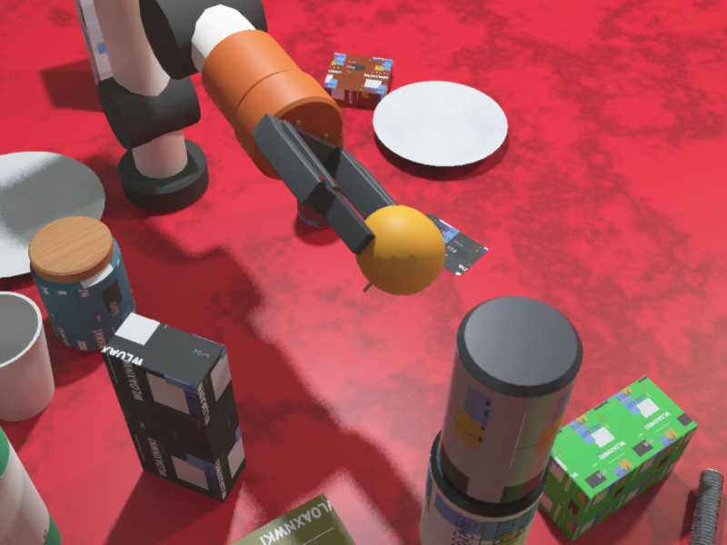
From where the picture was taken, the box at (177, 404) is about 65.2cm away.
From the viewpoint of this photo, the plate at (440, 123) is 110.1cm away.
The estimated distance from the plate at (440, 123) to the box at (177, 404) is 58.5cm.
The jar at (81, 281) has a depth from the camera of 78.9cm.
